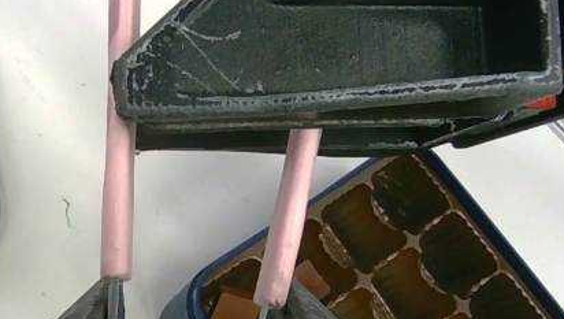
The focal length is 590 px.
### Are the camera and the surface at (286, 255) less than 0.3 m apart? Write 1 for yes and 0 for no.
1

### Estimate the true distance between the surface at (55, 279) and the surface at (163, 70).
About 0.206 m.

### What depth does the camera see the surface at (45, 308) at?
About 0.273 m.

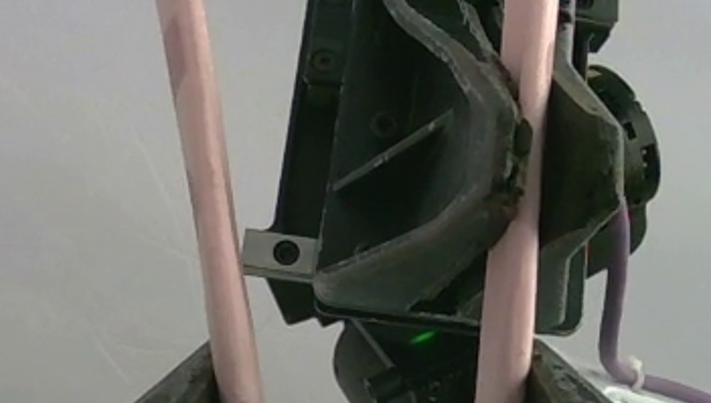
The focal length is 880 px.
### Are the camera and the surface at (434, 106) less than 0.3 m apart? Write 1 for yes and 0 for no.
1

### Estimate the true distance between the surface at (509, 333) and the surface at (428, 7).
About 0.077 m.

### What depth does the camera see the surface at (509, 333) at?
About 0.128 m.

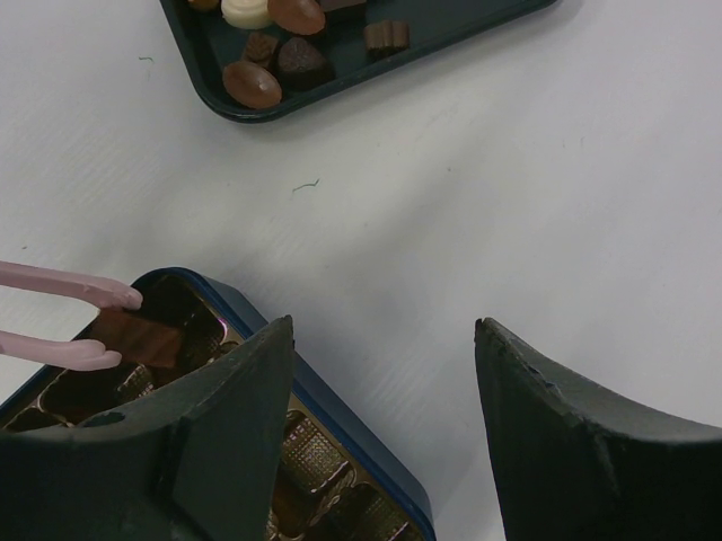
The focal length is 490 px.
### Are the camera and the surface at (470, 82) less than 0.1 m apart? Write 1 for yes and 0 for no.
0

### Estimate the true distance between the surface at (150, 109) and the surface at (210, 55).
About 0.050 m.

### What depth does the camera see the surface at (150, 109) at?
About 0.308 m.

